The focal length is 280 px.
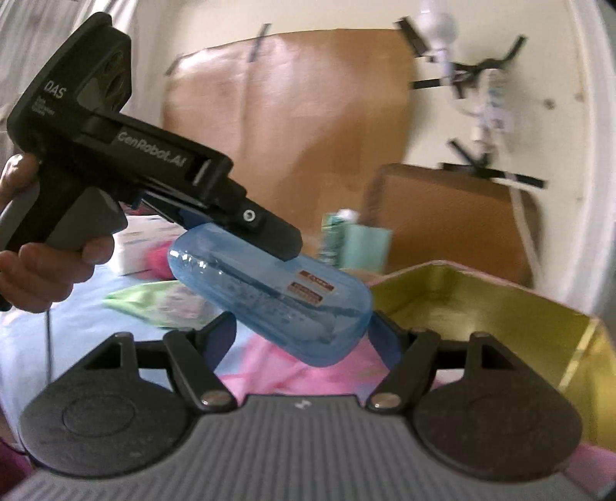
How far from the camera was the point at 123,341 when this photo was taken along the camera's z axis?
0.243 feet

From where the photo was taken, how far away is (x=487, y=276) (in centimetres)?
37.3

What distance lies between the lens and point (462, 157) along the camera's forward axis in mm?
468

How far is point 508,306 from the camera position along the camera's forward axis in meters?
0.34

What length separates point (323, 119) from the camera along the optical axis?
56.8 centimetres

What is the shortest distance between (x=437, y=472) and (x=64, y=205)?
17.7cm

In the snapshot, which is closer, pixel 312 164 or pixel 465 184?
pixel 465 184

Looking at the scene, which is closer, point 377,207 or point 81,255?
point 81,255

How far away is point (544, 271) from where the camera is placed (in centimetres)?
42.2

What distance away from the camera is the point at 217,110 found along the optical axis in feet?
2.28

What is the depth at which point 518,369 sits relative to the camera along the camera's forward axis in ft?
0.19

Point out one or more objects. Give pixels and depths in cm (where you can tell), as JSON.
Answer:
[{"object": "green cloth", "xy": [142, 296], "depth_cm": 29.9}, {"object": "case", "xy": [269, 292]}]

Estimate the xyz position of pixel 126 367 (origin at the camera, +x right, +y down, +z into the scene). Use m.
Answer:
(-0.047, 0.032, 0.062)

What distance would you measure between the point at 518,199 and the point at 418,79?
305 millimetres

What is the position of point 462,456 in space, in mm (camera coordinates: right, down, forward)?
(29, 37, 35)

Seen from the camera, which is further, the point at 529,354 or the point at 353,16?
the point at 353,16

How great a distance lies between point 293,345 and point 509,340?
0.38 metres

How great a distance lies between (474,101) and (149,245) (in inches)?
25.23
